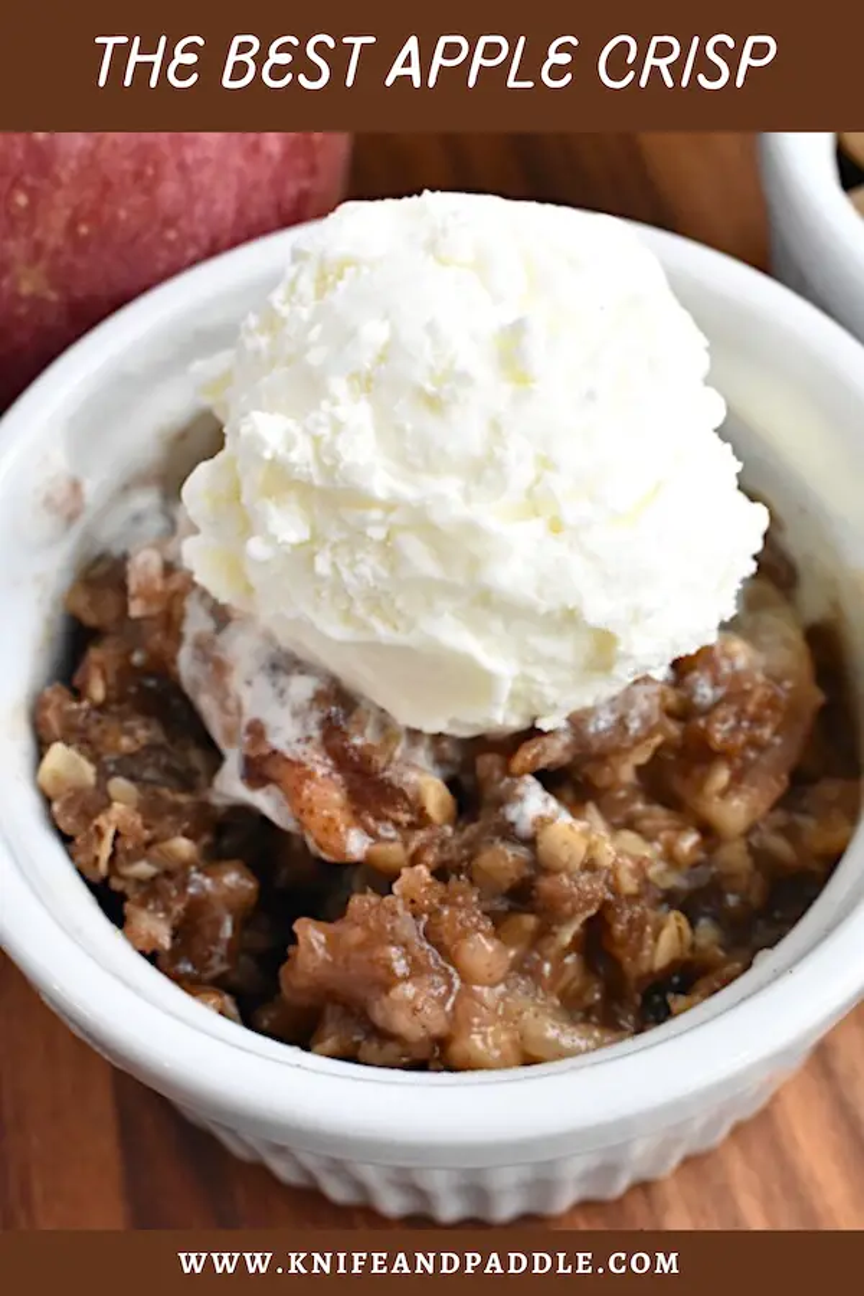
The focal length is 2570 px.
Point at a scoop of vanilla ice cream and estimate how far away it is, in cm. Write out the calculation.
Pixel: (473, 465)
Endpoints: (248, 318), (719, 621)
Apparent size = √((719 − 248)² + (621 − 318)²) = 560 px
Actual size ≈ 5.4 cm
Depth = focal length × actual size / apparent size = 2570 × 5.4 / 560 = 24.8 cm
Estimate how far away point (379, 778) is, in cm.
26.1
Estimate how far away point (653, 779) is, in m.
0.270
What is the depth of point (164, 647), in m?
0.275
